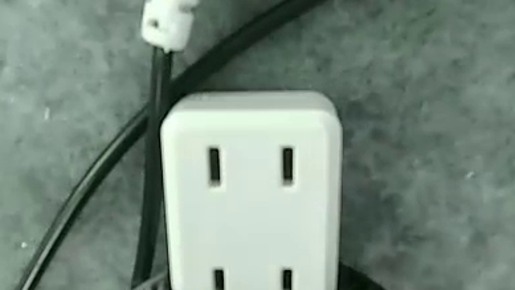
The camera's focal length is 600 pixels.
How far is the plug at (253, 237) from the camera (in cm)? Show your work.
True size ≈ 2.8 cm
Edges: (168, 237), (338, 237)
Apparent size = 338 − 168 = 170 px
Distance = focal length × true size / apparent size = 600 × 2.8 / 170 = 9.9 cm
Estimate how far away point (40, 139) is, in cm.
11.1
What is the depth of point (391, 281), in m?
0.129
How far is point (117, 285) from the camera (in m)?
0.123
